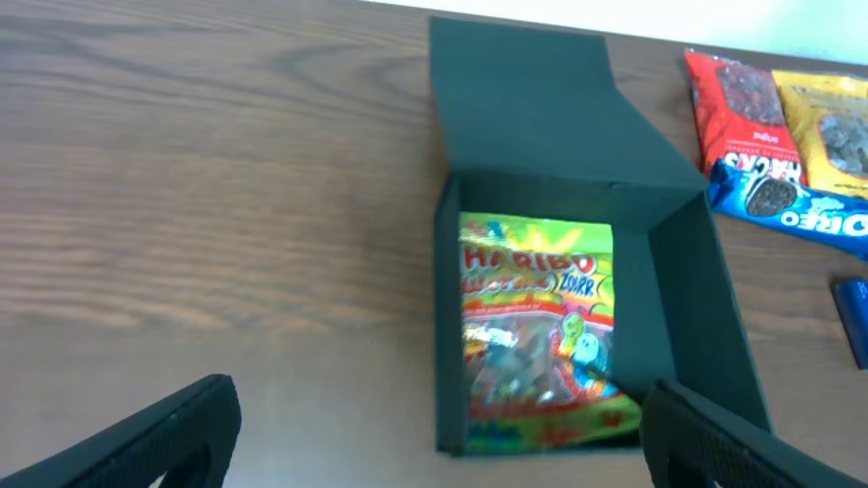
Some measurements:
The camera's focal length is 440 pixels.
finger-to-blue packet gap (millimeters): 448
